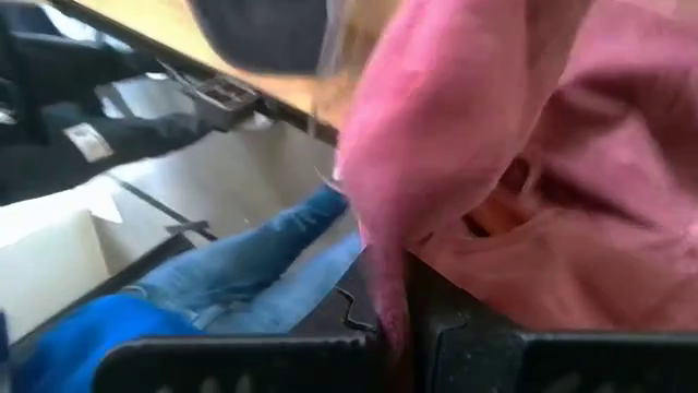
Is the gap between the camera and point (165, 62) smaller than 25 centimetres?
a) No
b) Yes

a

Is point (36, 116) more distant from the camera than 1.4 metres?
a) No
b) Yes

a

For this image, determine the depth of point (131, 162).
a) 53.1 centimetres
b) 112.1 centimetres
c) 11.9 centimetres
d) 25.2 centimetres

b

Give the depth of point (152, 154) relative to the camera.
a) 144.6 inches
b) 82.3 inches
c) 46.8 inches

c

